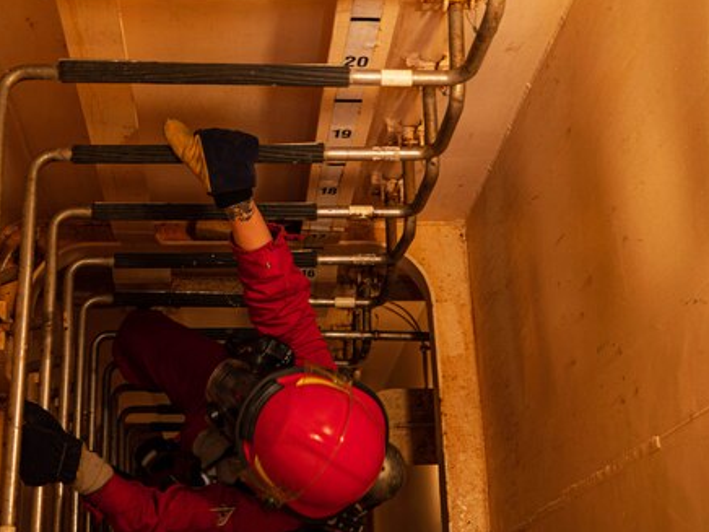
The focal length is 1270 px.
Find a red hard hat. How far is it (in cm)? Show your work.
Location: (317, 443)
Opposite edges: (314, 370), (317, 518)
Size in the image = sqrt((317 - 314)**2 + (518 - 370)**2) = 148 px
Actual size ~ 24.3 cm
Distance = focal length * actual size / size in the image = 1270 * 24.3 / 148 = 208.5 cm
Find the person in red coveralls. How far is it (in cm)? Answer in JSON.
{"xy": [234, 402], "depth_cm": 226.7}
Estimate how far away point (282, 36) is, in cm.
230.0
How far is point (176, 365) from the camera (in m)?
2.911
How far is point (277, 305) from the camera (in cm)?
231.5
